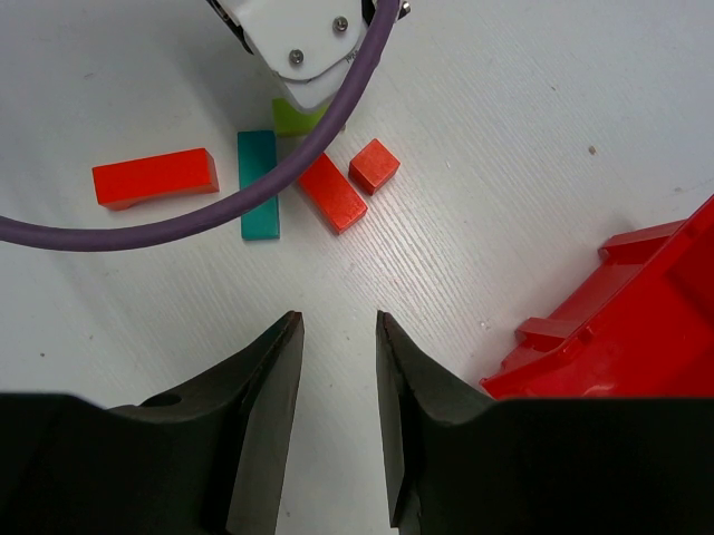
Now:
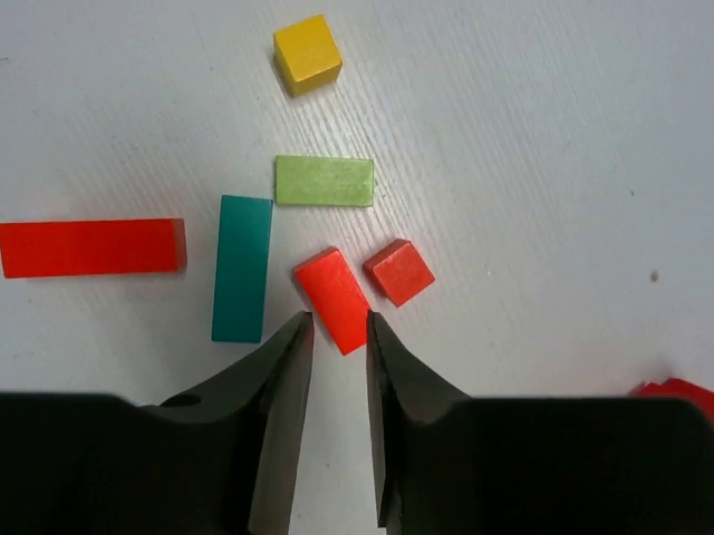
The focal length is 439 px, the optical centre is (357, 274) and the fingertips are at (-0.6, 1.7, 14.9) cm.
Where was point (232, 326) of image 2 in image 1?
[255, 223]
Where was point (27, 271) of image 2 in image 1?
[111, 198]
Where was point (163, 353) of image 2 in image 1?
[208, 257]
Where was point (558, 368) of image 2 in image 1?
[527, 236]
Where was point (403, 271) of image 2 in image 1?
[374, 160]
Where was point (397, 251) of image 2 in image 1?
[368, 147]
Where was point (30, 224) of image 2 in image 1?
[112, 166]
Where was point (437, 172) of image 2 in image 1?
[393, 97]
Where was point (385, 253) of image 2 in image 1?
[360, 152]
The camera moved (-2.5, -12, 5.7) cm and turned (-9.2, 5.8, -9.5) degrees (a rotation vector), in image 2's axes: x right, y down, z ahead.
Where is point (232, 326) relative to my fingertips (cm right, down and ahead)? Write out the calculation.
Match in image 1: (255, 223)
Lens distortion: small
Without the rotation = (255, 223) rotated by (9.2, -5.8, 9.5) degrees = (219, 126)
Parallax in y = 126 - 326 = -200 px
Pixels from centre = 126 - 274 = -148 px
Depth = (focal length * move down - pixels from centre * move ahead) / parallax = (439 * (-12) - (-148) * 5.7) / (-200) = (-5268 - (-843.6)) / (-200) = -4424.4 / (-200) = 22.1 cm
Right of the camera = (x - centre x) * depth / focal length = (232 - 357) * 22.1 / 439 = -6.3 cm
Down from the camera = (y - centre y) * depth / focal length = (326 - 274) * 22.1 / 439 = 2.6 cm
Offset = (right, down, depth) - fingertips = (-6.3, 2.6, 22.1) - (-0.6, 1.7, 14.9) = (-5.7, 0.9, 7.2) cm
Between the fingers? no
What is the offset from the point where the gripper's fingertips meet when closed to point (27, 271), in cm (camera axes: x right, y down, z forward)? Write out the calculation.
Match in image 1: (111, 198)
Lens distortion: small
Without the rotation = (111, 198) rotated by (9.2, -5.8, 9.5) degrees = (58, 66)
Parallax in y = 66 - 271 = -205 px
Pixels from centre = 66 - 274 = -208 px
Depth = (focal length * move down - pixels from centre * move ahead) / parallax = (439 * (-12) - (-208) * 5.7) / (-205) = (-5268 - (-1185.6)) / (-205) = -4082.4 / (-205) = 19.9 cm
Right of the camera: about -15.2 cm
Down from the camera: about -0.1 cm
Offset = (right, down, depth) - fingertips = (-15.2, -0.1, 19.9) - (-0.6, 1.7, 14.9) = (-14.6, -1.8, 5.0) cm
Between the fingers? no
